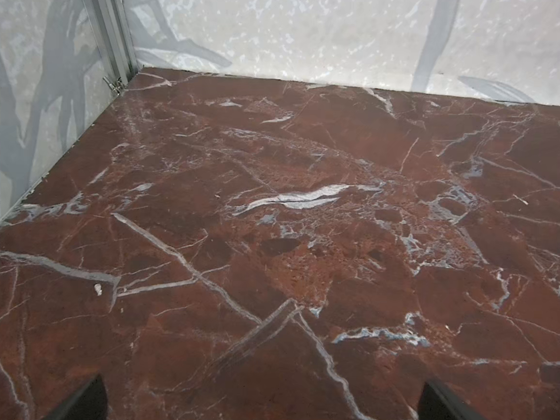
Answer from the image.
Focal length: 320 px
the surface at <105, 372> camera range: 0.169 metres
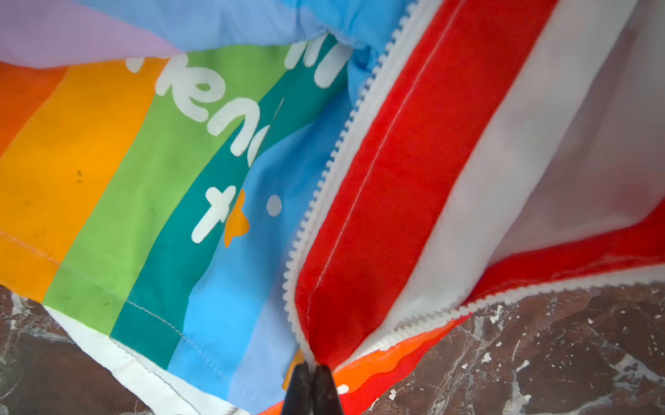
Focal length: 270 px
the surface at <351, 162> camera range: 0.092 metres
